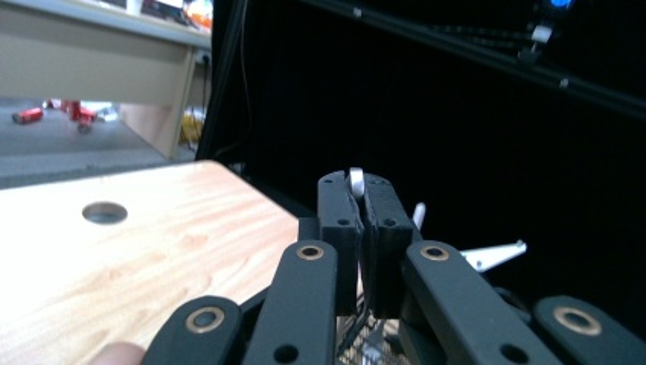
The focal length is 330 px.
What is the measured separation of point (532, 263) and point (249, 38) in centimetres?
131.8

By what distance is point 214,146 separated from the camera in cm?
154.2

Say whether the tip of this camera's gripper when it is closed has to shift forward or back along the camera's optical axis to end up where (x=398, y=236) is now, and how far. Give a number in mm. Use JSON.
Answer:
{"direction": "back", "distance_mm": 34}

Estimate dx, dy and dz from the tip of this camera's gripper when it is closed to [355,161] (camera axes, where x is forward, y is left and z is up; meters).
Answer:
(1.154, -0.115, 0.087)

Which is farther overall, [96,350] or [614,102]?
[614,102]

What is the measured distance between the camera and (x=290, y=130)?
139.4cm

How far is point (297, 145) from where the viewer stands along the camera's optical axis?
1386 mm

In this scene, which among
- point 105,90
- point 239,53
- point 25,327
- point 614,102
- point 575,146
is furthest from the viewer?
point 105,90

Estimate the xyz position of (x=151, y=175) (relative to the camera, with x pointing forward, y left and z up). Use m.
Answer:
(0.530, 0.276, 0.012)

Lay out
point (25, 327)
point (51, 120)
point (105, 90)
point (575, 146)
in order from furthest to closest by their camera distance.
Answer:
point (51, 120) → point (105, 90) → point (575, 146) → point (25, 327)

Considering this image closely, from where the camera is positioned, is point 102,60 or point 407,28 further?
point 102,60

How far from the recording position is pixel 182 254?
1.319 ft

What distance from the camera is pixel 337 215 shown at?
0.283 ft

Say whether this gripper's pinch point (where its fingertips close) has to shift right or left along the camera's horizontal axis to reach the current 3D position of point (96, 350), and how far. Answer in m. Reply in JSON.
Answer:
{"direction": "left", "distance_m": 0.198}

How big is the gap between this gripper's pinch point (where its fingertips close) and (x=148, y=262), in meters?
0.343

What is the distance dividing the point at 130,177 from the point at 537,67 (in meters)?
1.019

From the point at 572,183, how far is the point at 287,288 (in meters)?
1.146

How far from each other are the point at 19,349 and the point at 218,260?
0.635 ft

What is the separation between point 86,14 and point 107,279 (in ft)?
4.660

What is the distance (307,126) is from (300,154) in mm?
118

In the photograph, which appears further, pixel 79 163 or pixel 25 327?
pixel 79 163

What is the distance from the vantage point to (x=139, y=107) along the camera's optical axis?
202.7 centimetres

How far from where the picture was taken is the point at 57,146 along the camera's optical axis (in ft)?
5.469

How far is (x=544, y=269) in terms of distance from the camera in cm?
101.7

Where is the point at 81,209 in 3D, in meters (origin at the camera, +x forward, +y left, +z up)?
(0.410, 0.302, -0.033)

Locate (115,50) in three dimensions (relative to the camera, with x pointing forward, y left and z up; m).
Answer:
(1.450, 0.920, 0.584)

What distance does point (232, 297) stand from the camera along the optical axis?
0.372 meters
